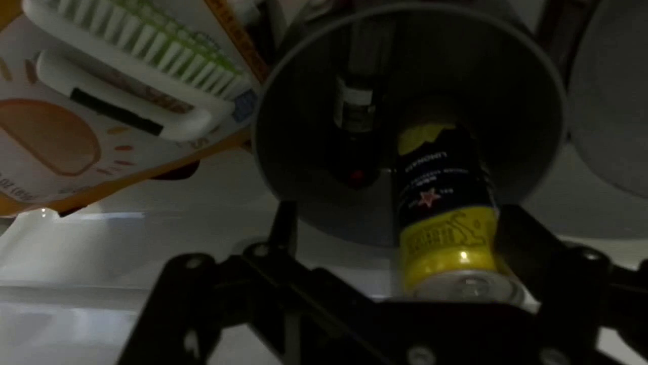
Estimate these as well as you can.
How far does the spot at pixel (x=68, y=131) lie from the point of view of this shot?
I'd estimate 21.4 cm.
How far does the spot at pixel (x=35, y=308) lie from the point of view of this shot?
I'd estimate 27.1 cm.
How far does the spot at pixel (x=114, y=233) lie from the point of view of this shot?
I'd estimate 35.3 cm.
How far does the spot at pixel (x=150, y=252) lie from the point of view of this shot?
I'd estimate 33.9 cm.
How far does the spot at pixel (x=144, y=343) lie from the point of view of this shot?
I'd estimate 8.0 cm.
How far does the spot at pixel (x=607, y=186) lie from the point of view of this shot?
I'd estimate 29.8 cm.
